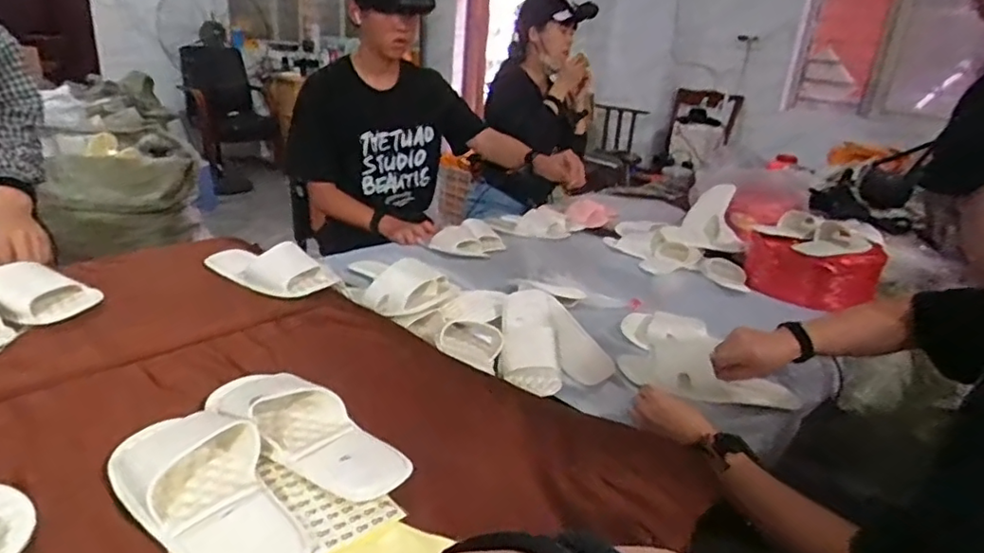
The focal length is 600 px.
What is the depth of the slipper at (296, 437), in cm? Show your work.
Edges: (238, 378), (388, 494)
Physical span parallel to the image plane ≈ 18.8 cm
Span in pixels = √((388 − 238)² + (494 − 378)²) = 190 px
Depth = focal length × physical span / span in pixels = 600 × 18.8 / 190 = 59.4 cm
